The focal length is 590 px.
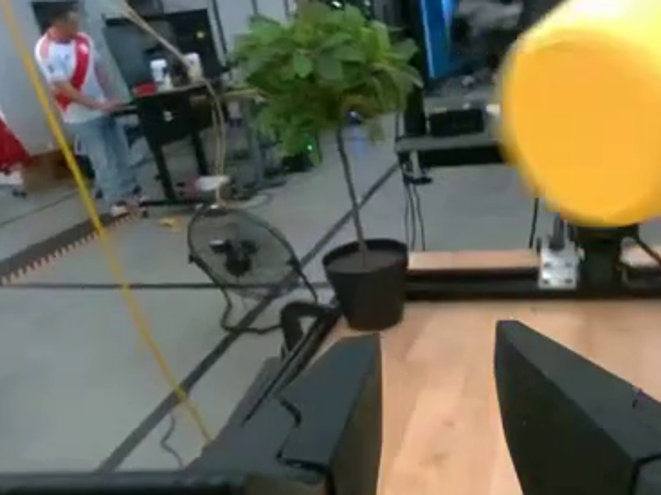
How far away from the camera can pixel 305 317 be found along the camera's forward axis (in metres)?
0.833

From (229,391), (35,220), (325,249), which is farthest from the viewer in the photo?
(35,220)

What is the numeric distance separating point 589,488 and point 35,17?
6173 millimetres

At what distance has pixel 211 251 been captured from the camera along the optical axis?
2.732m

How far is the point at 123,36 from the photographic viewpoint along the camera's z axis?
4.400m

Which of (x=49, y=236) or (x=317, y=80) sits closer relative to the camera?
(x=317, y=80)

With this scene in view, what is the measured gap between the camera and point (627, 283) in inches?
29.60

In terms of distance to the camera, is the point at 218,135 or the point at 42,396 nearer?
the point at 42,396

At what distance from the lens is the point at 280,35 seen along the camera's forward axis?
2.115 ft

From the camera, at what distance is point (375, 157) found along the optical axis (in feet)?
15.674

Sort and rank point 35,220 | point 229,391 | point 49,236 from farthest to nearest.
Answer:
point 35,220 > point 49,236 > point 229,391

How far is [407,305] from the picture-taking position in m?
0.854

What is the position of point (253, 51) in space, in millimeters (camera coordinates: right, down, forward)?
(-86, -222, 666)

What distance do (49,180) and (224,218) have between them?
3880 millimetres

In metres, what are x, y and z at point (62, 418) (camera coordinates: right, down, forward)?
(-1.009, 0.647, 2.289)

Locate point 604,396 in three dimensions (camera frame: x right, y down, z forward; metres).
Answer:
(0.035, 0.019, 0.071)

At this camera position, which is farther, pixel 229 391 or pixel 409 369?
pixel 229 391

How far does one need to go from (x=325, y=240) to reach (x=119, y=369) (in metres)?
1.406

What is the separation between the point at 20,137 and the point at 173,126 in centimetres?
201.5

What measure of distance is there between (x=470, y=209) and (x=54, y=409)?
230.8 cm

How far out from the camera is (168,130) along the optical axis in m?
4.616

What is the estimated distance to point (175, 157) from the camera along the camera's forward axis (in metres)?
4.804

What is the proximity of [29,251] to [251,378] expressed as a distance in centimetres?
274.1
